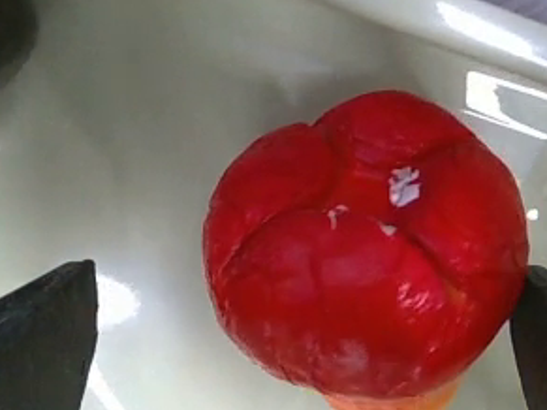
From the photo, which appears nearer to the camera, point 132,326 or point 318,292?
point 318,292

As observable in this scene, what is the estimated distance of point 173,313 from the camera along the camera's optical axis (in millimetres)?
182

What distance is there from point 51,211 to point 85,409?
0.176 feet

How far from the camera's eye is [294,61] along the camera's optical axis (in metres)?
0.16

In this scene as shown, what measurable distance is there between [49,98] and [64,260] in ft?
0.13

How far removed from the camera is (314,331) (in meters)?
0.12

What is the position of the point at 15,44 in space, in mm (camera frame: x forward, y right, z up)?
(140, -48, 30)

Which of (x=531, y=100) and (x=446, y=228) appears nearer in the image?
(x=446, y=228)

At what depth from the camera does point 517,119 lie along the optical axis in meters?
0.16

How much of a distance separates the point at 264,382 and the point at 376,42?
0.09 metres

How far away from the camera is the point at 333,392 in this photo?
12.4 cm

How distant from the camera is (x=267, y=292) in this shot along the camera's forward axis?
0.12 m

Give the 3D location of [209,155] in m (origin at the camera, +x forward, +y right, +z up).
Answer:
(0.168, -0.014, 0.011)

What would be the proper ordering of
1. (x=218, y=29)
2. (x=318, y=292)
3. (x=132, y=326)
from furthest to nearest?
(x=132, y=326) > (x=218, y=29) > (x=318, y=292)

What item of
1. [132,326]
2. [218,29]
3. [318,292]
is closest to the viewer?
[318,292]

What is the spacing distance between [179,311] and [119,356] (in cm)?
2.0

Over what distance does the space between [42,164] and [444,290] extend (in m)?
0.10

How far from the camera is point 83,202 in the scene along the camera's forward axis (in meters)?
0.17

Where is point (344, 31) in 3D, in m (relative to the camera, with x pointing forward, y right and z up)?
(0.157, 0.015, 0.037)

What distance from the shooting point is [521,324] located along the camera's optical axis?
5.45 inches

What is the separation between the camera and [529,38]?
77 mm

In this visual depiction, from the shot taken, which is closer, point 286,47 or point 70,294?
point 70,294

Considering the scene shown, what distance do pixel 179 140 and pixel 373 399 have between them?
0.07 metres
